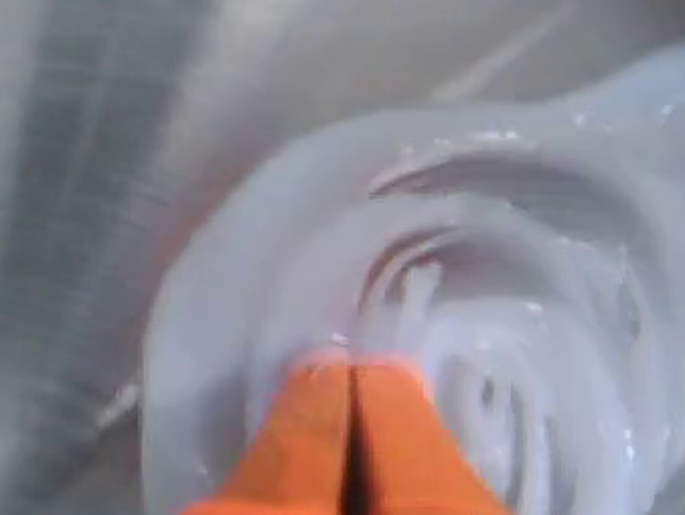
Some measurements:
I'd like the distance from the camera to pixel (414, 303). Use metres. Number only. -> 0.119
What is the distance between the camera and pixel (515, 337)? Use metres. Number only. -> 0.124
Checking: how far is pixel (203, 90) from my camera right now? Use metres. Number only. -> 0.105
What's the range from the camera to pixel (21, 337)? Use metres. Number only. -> 0.113
